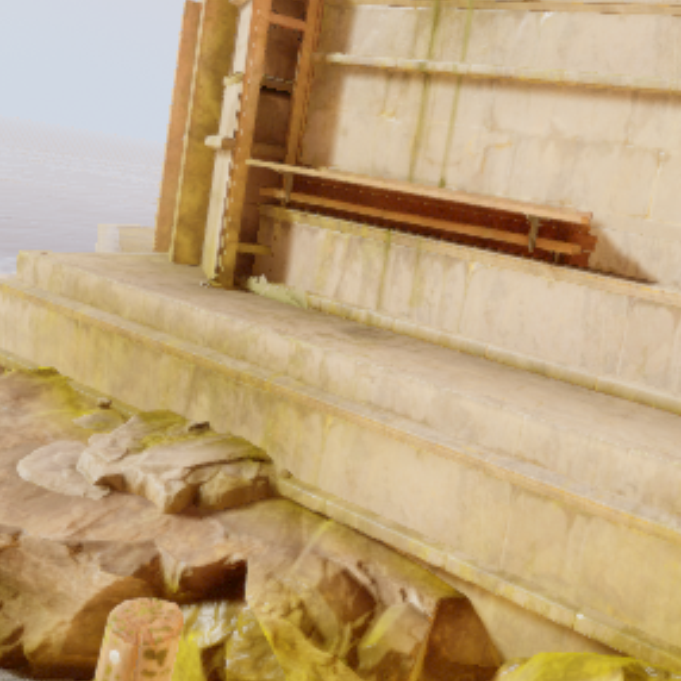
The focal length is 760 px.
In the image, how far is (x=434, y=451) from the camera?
23.3 feet

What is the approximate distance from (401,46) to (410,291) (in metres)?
3.15

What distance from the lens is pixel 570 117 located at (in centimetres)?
811

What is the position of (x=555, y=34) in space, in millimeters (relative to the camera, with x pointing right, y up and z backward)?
(2453, 3495, -8125)

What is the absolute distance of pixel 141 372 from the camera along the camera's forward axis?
9648mm

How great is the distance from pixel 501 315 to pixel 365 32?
4.22 meters

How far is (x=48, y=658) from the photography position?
24.5 feet

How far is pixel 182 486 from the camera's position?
25.6 feet

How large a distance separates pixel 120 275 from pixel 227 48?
154 inches

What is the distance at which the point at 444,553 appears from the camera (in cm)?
700

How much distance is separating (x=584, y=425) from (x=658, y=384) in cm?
151

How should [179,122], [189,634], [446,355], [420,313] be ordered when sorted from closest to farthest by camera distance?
1. [189,634]
2. [446,355]
3. [420,313]
4. [179,122]

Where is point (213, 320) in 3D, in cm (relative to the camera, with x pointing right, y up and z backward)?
(-139, 28, -903)

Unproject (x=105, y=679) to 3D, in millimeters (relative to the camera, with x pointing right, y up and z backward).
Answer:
(-1146, -1696, -4284)

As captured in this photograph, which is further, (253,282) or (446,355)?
(253,282)

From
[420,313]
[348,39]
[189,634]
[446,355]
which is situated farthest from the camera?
[348,39]

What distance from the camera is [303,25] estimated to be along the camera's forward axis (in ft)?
33.1

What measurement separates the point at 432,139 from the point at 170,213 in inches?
319

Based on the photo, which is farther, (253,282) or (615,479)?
(253,282)

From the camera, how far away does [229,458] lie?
8.31 meters

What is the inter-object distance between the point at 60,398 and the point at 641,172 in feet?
24.0

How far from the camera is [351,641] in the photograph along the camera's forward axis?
21.0 ft
